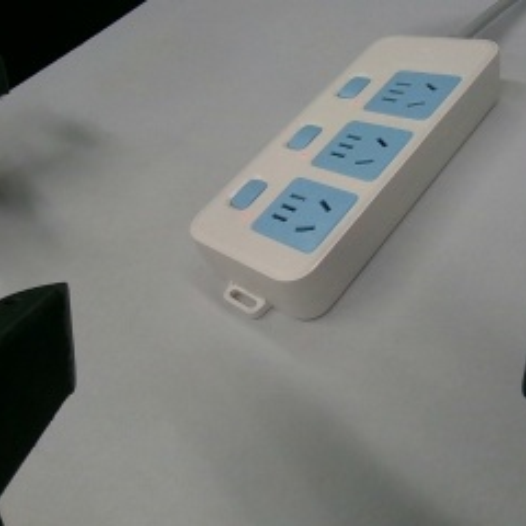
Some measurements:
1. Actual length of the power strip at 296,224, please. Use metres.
0.176 metres
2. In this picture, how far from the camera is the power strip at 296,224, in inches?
7.7 inches
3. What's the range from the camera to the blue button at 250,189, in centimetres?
21.9 centimetres
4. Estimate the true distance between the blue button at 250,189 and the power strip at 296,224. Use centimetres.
3.6 centimetres
